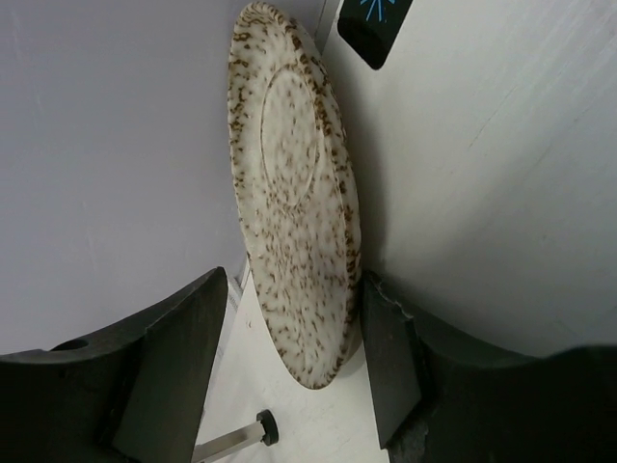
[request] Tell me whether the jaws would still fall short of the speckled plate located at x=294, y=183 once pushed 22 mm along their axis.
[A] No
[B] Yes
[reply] [B]
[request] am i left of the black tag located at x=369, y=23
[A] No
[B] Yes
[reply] [B]
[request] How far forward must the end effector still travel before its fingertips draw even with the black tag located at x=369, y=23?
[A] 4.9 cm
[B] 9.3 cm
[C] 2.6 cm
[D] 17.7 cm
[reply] [A]
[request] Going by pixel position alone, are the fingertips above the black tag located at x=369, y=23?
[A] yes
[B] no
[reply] [B]
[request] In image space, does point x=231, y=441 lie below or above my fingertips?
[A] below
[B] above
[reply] [A]
